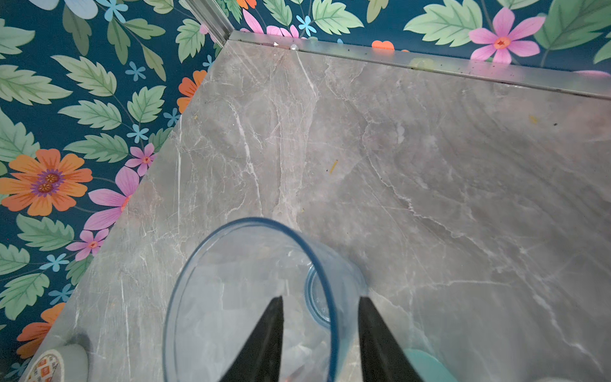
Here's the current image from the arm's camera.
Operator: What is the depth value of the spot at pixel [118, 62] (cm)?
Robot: 37.8
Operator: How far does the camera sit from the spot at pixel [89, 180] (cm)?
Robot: 41.0
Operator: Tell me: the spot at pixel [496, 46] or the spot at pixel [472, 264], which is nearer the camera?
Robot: spot at pixel [472, 264]
